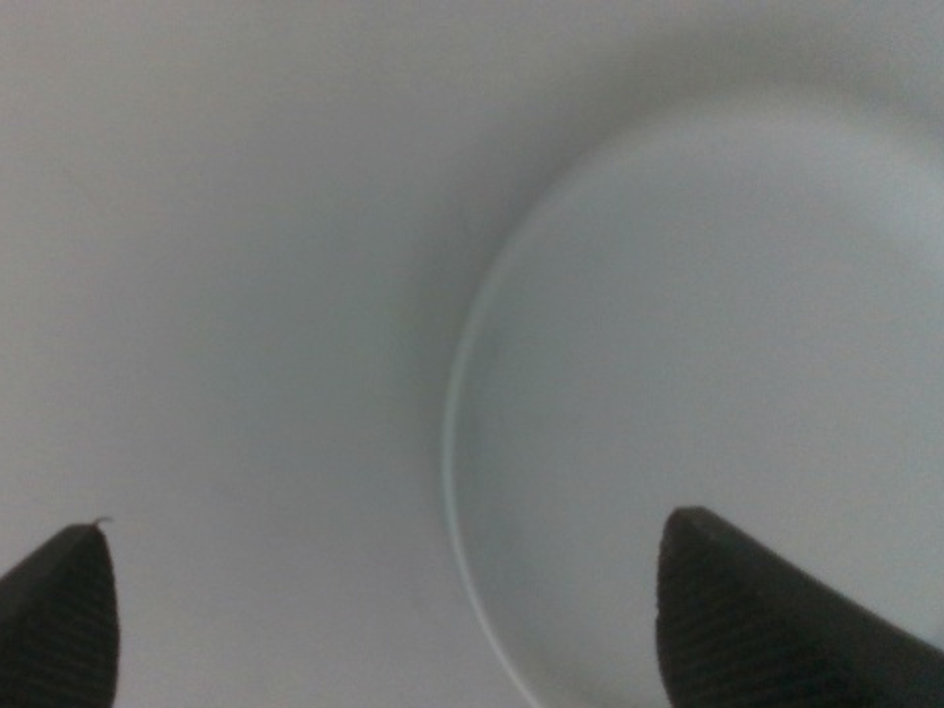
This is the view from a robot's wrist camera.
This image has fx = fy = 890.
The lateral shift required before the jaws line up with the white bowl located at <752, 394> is 11.0 cm right.
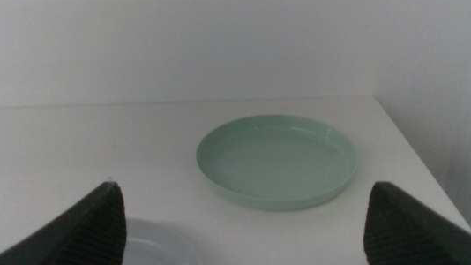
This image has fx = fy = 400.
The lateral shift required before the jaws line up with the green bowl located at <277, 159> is 5.8 cm right.
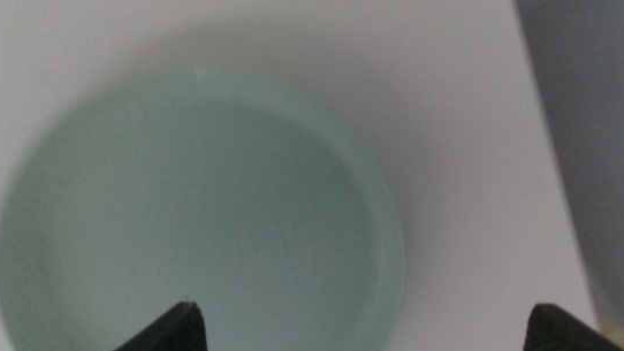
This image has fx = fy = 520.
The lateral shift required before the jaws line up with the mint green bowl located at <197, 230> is 7.5 cm left.
